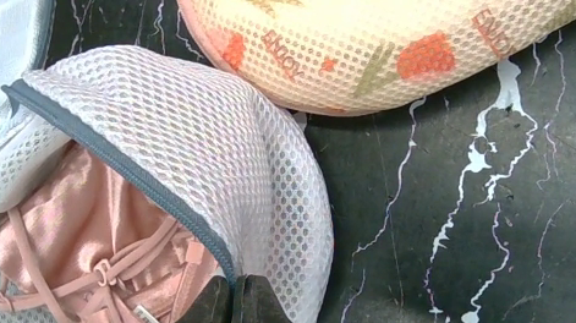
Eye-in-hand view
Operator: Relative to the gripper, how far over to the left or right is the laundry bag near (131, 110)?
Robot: Close to 3.3 cm to the left.
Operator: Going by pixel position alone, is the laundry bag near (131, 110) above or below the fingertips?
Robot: The laundry bag near (131, 110) appears above the fingertips in the camera image.
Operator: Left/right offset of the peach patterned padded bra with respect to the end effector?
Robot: Best guess: 6.3 cm to the left.
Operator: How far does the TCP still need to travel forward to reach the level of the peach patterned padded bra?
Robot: Looks like 5.7 cm.
